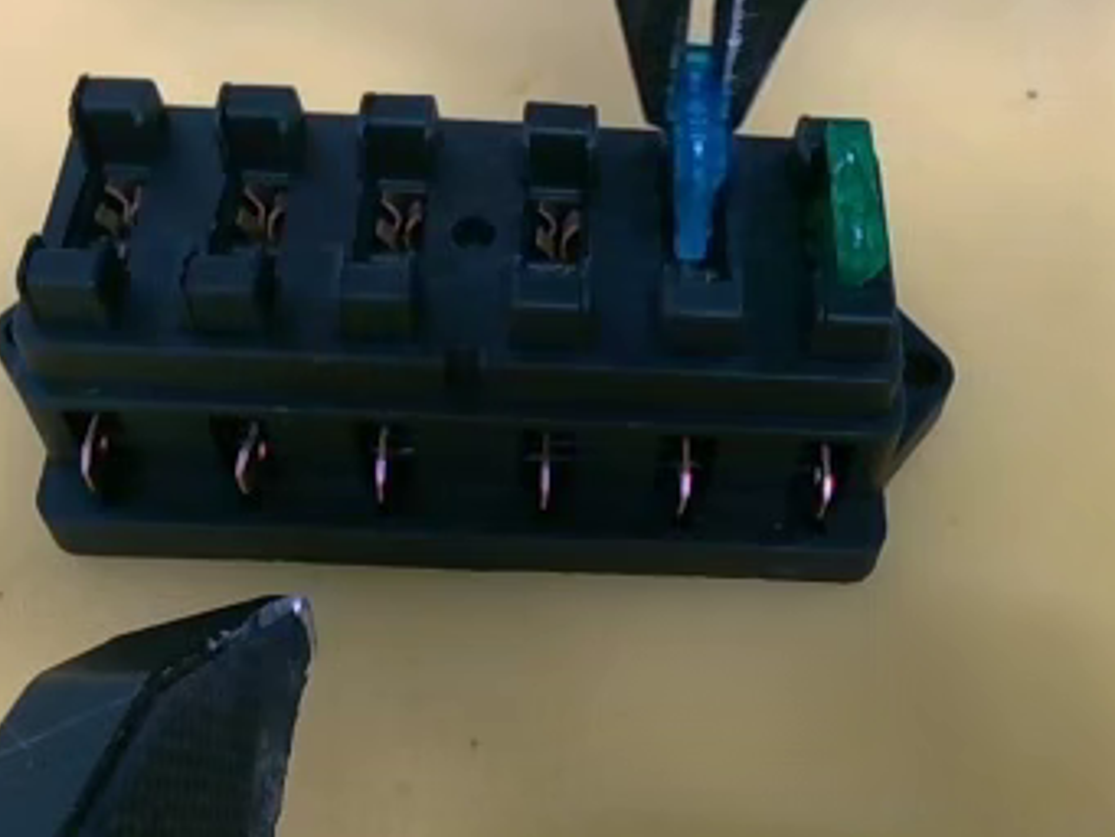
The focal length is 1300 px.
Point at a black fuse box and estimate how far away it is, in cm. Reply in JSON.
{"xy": [400, 335], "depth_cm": 12.5}
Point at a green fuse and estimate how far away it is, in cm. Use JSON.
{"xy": [848, 145], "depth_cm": 13.2}
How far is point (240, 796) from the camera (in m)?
0.086
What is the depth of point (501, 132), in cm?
14.1
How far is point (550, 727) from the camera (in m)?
0.134
